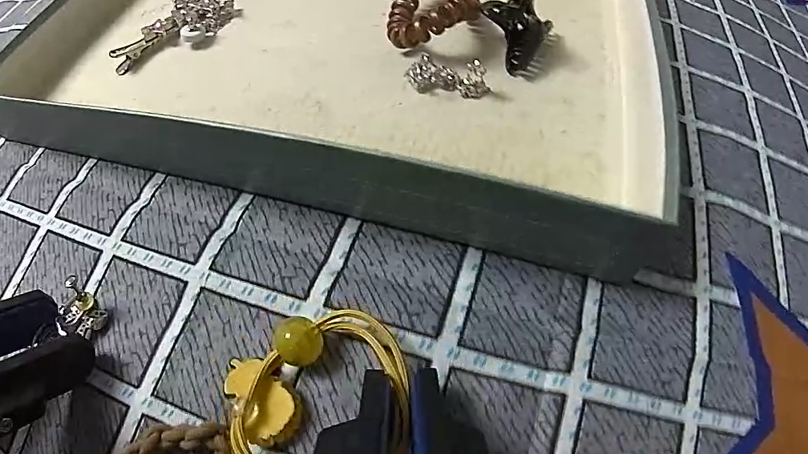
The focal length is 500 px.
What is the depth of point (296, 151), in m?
0.13
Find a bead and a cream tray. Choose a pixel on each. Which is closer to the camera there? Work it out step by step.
Bead: at (298, 343), depth ≈ 12.8 cm
Cream tray: at (298, 104), depth ≈ 18.1 cm
Comparison: 12.8 < 18.1
Closer: bead
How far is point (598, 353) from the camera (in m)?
0.13
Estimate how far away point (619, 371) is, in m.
0.13
